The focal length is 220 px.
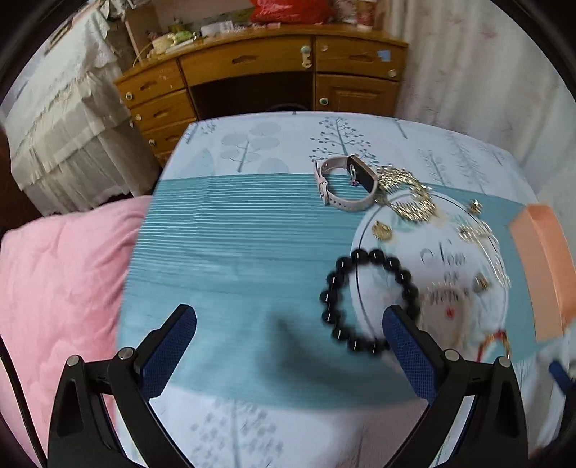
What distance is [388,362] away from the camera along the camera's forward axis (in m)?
0.149

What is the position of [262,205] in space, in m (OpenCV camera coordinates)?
(-0.025, -0.040, 0.226)

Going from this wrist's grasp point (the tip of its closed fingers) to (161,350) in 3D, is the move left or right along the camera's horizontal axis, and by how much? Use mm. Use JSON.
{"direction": "left", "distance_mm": 51}

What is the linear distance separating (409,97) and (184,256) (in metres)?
0.889

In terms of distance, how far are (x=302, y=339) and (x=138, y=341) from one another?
16.2 cm

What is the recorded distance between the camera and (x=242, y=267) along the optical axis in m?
0.196

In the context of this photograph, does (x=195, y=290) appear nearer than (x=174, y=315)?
No

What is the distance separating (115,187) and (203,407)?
1.396 metres

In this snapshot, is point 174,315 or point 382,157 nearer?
point 174,315

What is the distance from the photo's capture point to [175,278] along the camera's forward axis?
0.643ft

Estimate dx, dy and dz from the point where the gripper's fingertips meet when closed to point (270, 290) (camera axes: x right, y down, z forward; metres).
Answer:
(-0.014, 0.005, 0.055)

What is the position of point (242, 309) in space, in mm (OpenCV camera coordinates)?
(-37, 55, 179)

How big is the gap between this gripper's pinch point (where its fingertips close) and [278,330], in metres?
0.053

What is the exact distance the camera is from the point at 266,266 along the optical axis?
19.5 centimetres

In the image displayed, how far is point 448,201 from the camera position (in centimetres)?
21.5

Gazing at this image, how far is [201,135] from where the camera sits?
0.975 feet

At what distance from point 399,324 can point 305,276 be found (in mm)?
106

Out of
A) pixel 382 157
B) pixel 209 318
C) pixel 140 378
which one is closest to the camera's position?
pixel 140 378

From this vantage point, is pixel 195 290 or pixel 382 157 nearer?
pixel 195 290

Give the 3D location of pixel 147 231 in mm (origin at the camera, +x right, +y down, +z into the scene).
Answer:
(-163, -15, 224)

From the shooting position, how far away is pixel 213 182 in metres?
0.247

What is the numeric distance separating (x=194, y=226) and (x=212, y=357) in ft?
0.437

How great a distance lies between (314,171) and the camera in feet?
0.732

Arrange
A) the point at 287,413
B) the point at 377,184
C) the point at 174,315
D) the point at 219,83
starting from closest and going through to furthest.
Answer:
the point at 174,315 → the point at 287,413 → the point at 377,184 → the point at 219,83

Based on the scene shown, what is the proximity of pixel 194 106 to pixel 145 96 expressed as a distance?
9.47 inches

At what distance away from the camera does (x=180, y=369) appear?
15.7 centimetres

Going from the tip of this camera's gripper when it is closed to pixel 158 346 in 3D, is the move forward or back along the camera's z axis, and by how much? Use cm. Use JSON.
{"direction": "back", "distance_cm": 5.9}
